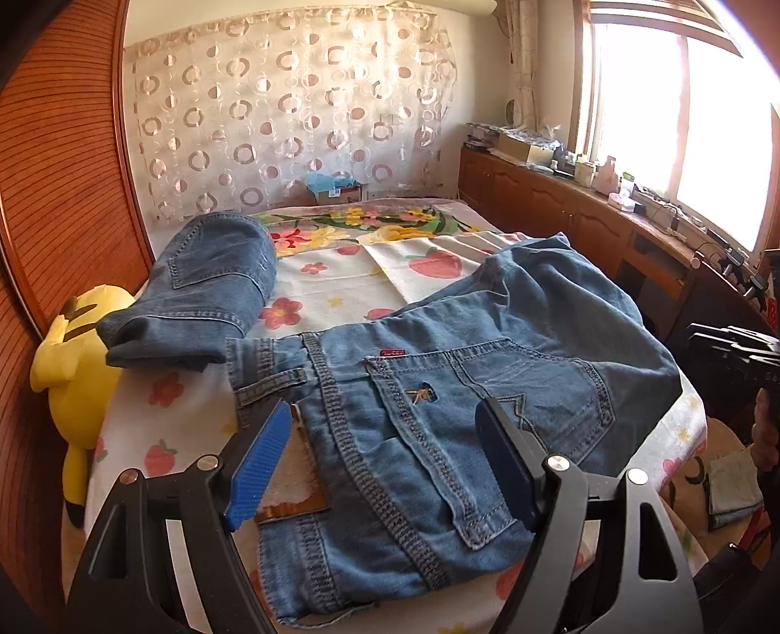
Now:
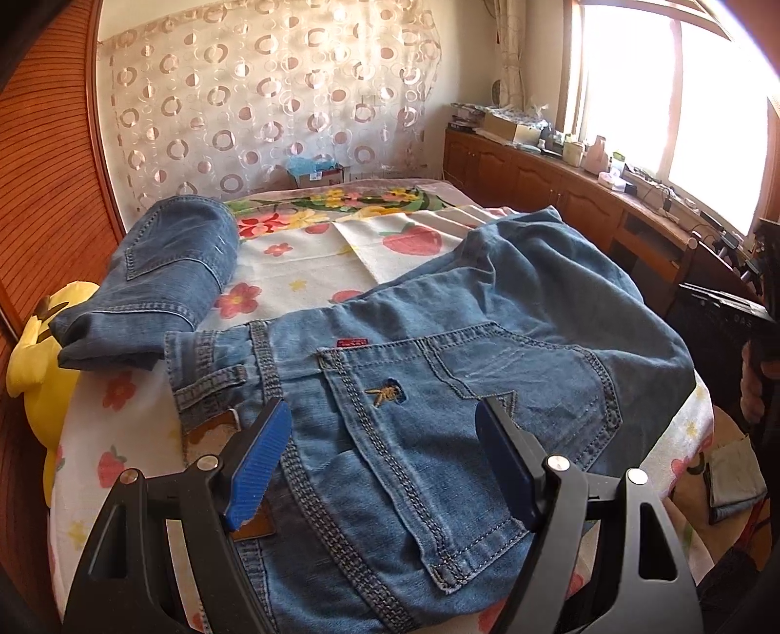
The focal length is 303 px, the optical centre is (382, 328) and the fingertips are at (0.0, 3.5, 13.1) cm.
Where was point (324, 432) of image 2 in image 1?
[373, 423]
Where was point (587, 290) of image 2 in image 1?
[588, 310]
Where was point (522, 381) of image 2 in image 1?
[531, 386]
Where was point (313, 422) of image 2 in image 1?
[364, 415]
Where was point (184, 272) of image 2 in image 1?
[235, 286]
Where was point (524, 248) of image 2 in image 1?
[535, 273]
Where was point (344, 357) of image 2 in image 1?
[387, 364]
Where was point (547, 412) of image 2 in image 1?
[551, 410]
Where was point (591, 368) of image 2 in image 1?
[588, 377]
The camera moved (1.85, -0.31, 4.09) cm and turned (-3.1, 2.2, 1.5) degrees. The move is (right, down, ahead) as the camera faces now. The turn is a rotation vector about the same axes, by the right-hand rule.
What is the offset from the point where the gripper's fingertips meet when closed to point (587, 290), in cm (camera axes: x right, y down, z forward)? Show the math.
Same point in image 1: (588, 310)
Lens distortion: too large to triangulate
Depth ≈ 23.1 cm
Right of the camera ≈ 18.8 cm
Down from the camera ≈ -3.5 cm
Offset = (right, down, depth) - fingertips = (18.8, -3.5, 23.1) - (0.0, 3.5, 13.1) = (18.8, -7.0, 10.0) cm
Is that point where the fingertips would close? no
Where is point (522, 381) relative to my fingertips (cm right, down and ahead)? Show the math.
Same point in image 1: (531, 386)
Lens distortion: too large to triangulate
Depth ≈ 17.5 cm
Right of the camera ≈ 8.9 cm
Down from the camera ≈ 3.4 cm
Offset = (right, down, depth) - fingertips = (8.9, 3.4, 17.5) - (0.0, 3.5, 13.1) = (8.9, -0.1, 4.4) cm
Is that point where the fingertips would close? no
